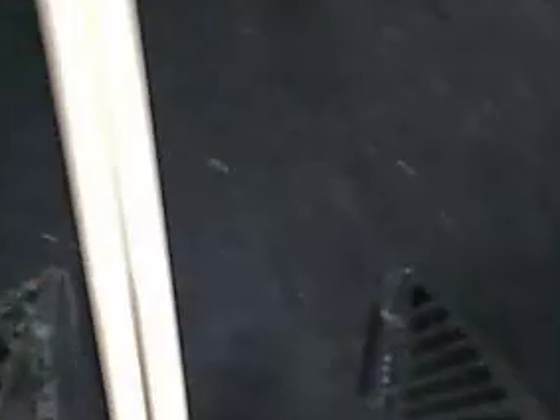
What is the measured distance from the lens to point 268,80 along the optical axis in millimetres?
147

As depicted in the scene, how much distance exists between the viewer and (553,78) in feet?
0.515

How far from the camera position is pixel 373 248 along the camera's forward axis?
0.158 metres

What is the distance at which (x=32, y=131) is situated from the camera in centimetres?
14.1

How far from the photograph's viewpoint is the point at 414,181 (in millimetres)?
157

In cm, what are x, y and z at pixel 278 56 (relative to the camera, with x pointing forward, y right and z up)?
(14.6, 0.0, 2.5)

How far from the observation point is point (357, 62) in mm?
149

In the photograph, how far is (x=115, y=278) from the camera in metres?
0.149

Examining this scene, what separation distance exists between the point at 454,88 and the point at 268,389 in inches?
2.36

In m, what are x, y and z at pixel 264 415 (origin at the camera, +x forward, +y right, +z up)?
(0.161, -0.003, -0.036)

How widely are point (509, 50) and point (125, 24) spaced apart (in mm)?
63

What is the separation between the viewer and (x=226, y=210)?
151 mm

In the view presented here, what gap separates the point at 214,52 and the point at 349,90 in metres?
0.023

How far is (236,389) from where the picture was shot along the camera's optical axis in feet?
0.521

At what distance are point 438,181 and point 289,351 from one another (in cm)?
3.8

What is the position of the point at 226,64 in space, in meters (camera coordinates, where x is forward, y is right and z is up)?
(0.145, -0.008, 0.023)

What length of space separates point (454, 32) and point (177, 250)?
5.7 centimetres

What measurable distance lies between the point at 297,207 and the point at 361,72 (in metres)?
0.024
